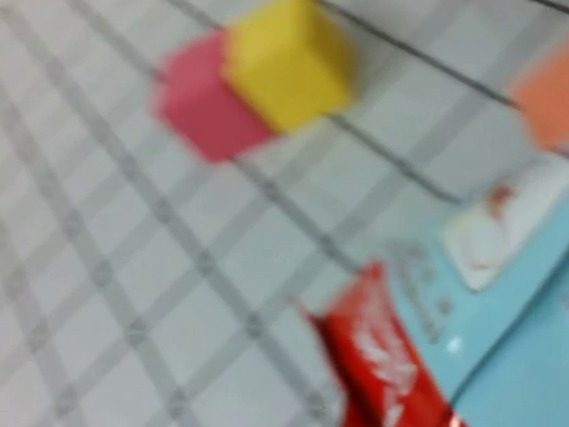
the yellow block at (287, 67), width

roughly 4.9 cm

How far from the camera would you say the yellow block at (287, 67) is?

roughly 32.2 cm

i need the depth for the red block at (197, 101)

roughly 33.3 cm

